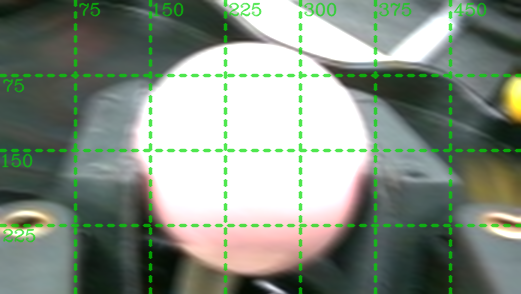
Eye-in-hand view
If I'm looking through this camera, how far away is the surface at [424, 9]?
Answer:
182.2 cm
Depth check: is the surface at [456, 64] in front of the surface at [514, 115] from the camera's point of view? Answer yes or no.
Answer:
No
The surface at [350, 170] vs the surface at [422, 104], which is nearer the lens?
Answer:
The surface at [350, 170]
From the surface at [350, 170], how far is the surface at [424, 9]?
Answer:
185.6 cm
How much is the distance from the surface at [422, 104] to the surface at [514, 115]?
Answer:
5.0 cm
